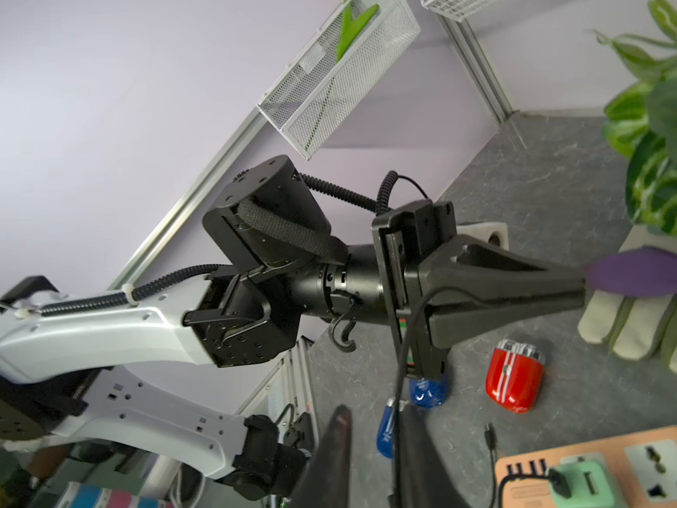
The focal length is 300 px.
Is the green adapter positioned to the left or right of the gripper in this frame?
right
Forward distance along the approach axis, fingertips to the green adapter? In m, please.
0.05
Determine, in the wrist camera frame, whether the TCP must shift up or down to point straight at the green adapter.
down
